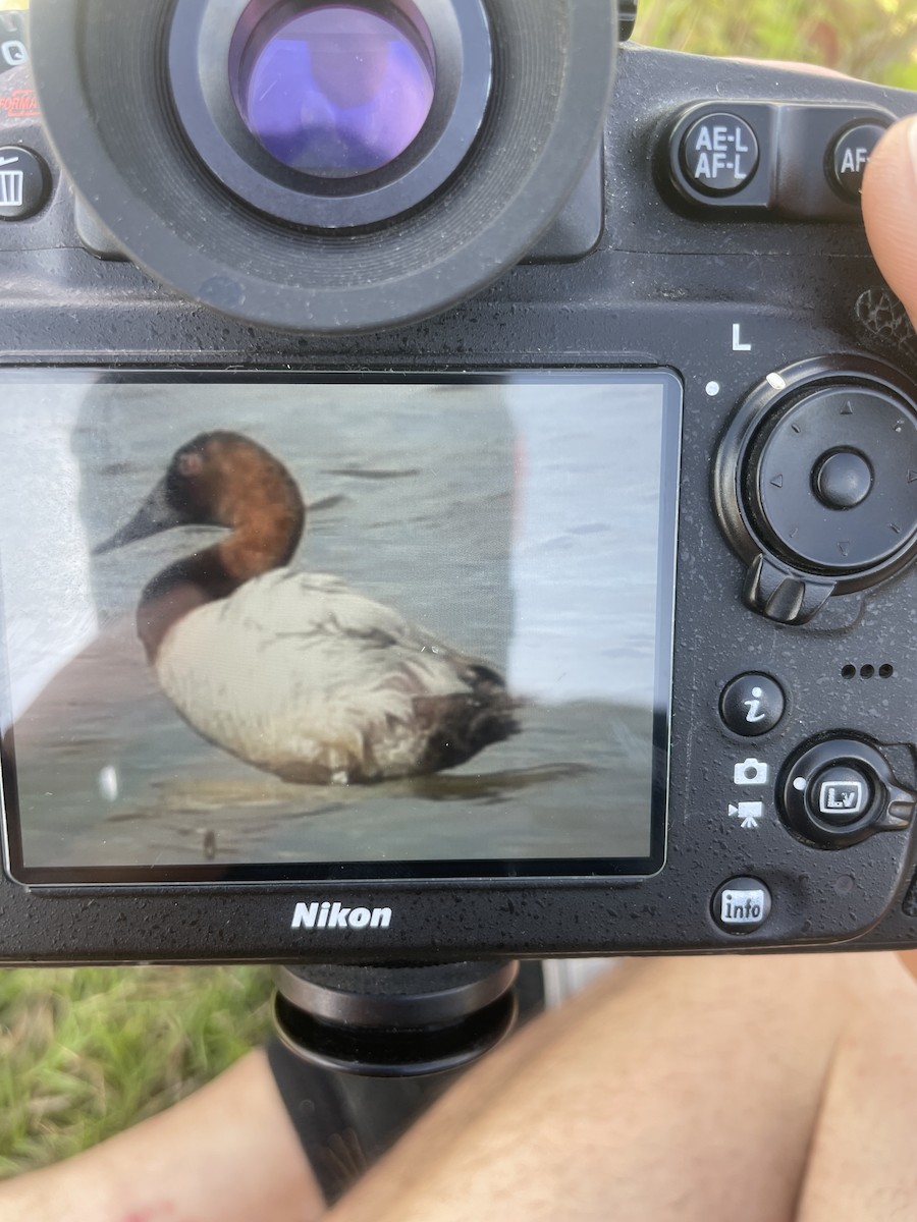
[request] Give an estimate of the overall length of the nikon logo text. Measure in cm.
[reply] ~1.0 cm.
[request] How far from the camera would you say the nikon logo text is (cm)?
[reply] ~15.9 cm.
